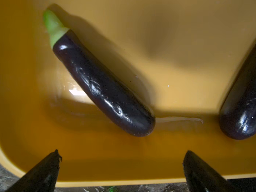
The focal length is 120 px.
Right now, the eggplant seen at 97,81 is 66 millimetres from the gripper tips.
